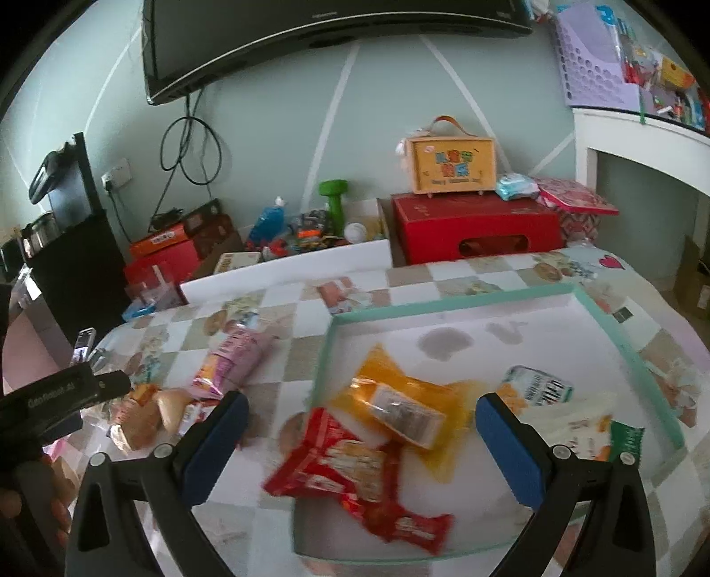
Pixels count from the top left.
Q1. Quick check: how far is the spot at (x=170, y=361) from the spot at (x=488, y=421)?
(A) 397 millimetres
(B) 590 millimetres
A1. A

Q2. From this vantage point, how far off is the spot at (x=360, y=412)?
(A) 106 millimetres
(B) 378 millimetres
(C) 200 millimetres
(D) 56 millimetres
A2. C

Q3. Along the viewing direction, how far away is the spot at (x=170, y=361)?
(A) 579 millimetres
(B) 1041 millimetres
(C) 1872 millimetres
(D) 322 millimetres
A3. D

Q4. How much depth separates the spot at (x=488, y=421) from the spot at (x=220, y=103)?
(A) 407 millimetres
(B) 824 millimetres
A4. A

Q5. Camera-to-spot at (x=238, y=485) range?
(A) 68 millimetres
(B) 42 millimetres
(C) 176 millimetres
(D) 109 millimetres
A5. C

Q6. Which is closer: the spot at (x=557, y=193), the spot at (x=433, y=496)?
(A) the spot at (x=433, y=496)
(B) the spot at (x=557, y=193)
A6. A

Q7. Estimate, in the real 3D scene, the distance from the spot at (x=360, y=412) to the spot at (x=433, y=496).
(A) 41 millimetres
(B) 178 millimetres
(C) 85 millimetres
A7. C

